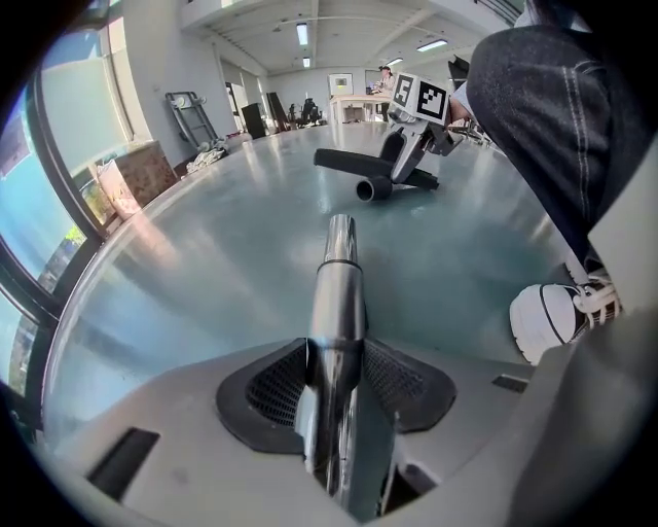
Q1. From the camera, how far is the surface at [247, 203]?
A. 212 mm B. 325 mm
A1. B

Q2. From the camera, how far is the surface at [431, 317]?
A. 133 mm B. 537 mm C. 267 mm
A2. A

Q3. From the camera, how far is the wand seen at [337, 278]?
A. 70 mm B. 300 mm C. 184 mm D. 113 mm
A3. D

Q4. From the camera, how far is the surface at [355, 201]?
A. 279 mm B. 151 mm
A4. A

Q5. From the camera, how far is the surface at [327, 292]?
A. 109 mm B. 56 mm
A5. A

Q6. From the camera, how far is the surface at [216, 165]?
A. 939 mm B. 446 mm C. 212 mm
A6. A

